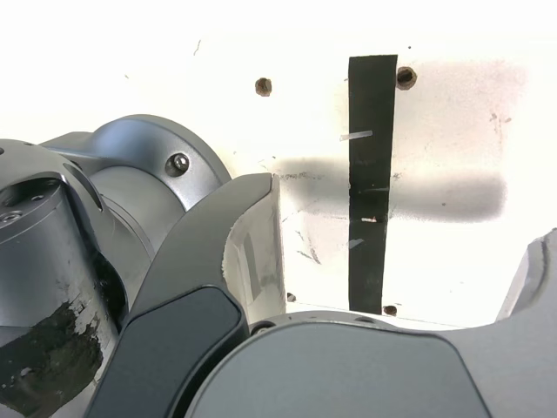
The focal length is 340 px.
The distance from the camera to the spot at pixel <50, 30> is 0.185 m.
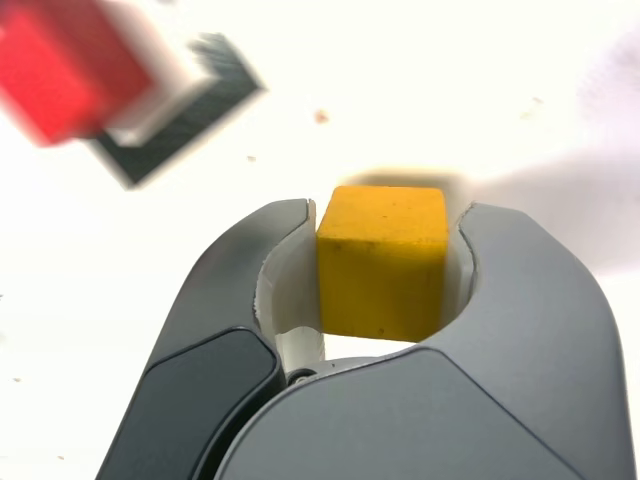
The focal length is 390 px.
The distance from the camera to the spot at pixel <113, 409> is 0.326 m.
